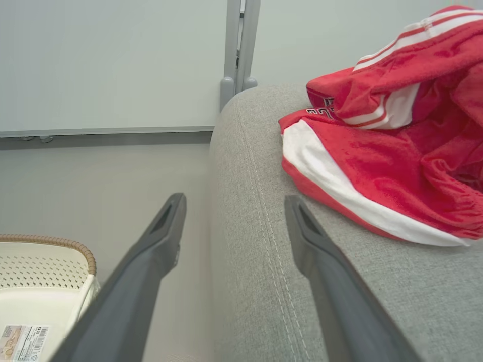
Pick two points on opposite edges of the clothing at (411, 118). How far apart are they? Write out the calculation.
Real size ≈ 15.9 cm
Edge pixels: (403, 239), (419, 22)
Size in pixels = √((419 − 403)² + (239 − 22)²) = 218 px
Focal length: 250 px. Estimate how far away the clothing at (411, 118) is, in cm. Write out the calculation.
Depth = focal length × real size ÷ size in pixels = 250 × 15.9 ÷ 218 = 18.2 cm
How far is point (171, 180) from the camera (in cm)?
71.5
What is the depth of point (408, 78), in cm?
16.7
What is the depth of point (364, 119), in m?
0.20
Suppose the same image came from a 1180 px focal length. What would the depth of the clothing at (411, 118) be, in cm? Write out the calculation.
Depth = focal length × real size ÷ size in pixels = 1180 × 15.9 ÷ 218 = 86.1 cm
